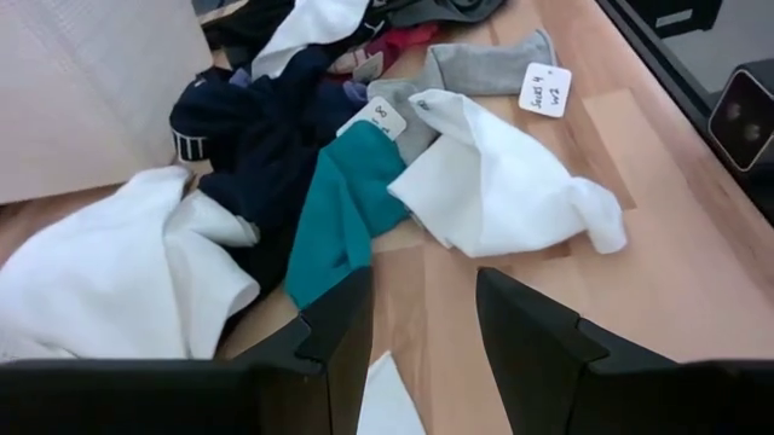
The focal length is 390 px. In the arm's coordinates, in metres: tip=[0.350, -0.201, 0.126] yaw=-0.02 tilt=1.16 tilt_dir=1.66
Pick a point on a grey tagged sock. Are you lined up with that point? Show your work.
Grey tagged sock: at (485, 67)
Spot straight below the gripper: (471, 424)
Gap right in the image ≈ 0.056 m
Gap up in the image ≈ 0.262 m
Image right, in the arm's axes = (cos(yaw), sin(yaw)) = (cos(-0.02), sin(-0.02)) = (1.000, -0.020)
Image up, in the arm's axes = (-sin(yaw), cos(yaw)) = (0.020, 1.000)
Move = gap right * image right + gap up * image up = 0.056 * (1.000, -0.020) + 0.262 * (0.020, 1.000) = (0.061, 0.261) m
Target = tip + move = (0.350, -0.201) + (0.061, 0.261) = (0.411, 0.060) m
Length of the move = sqrt(0.061^2 + 0.261^2) = 0.268 m
Lined up (within 0.02 m)? 0.268 >= 0.02, so no
